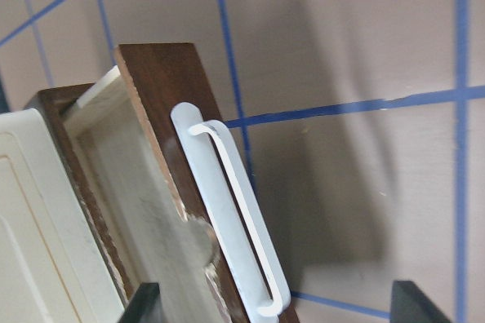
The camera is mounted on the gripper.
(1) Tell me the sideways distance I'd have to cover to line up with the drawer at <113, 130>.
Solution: Left: 14.8 cm
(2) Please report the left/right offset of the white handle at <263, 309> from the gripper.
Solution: Left: 0.2 cm
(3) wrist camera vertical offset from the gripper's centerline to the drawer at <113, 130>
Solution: Up: 5.5 cm
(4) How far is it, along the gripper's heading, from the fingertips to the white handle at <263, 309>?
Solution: 12.3 cm
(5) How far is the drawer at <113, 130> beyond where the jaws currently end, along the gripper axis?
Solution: 22.6 cm
